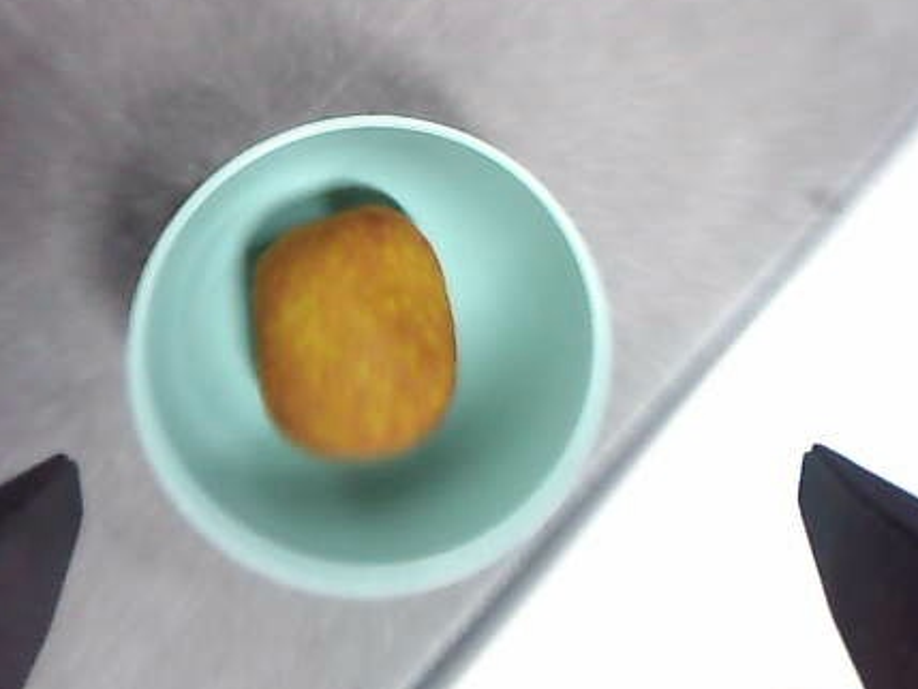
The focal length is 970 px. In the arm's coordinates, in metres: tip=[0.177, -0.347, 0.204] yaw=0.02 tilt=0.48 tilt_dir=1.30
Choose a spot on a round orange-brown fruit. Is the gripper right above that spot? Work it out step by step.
Round orange-brown fruit: pixel (349, 289)
Spot straight below the gripper: (374, 403)
Error right in the image ~ -0.006 m
Error up in the image ~ 0.030 m
Image right, in the arm's axes = (cos(yaw), sin(yaw)) = (cos(0.02), sin(0.02)) = (1.000, 0.020)
Image up, in the arm's axes = (-sin(yaw), cos(yaw)) = (-0.020, 1.000)
Move = error right * image right + error up * image up = -0.006 * (1.000, 0.020) + 0.030 * (-0.020, 1.000) = (-0.007, 0.030) m
Target = tip + move = (0.177, -0.347) + (-0.007, 0.030) = (0.170, -0.317) m
Length of the move = sqrt((-0.007)**2 + 0.030**2) = 0.031 m
Lined up (within 0.02 m)? 0.031 >= 0.02, so no
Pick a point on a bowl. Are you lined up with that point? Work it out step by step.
Bowl: pixel (401, 525)
Spot straight below the gripper: (374, 403)
Error right in the image ~ 0.008 m
Error up in the image ~ -0.033 m
Image right, in the arm's axes = (cos(yaw), sin(yaw)) = (cos(0.02), sin(0.02)) = (1.000, 0.020)
Image up, in the arm's axes = (-sin(yaw), cos(yaw)) = (-0.020, 1.000)
Move = error right * image right + error up * image up = 0.008 * (1.000, 0.020) + (-0.033) * (-0.020, 1.000) = (0.009, -0.033) m
Target = tip + move = (0.177, -0.347) + (0.009, -0.033) = (0.186, -0.380) m
Length of the move = sqrt(0.009**2 + (-0.033)**2) = 0.034 m
Lined up (within 0.02 m)? 0.034 >= 0.02, so no
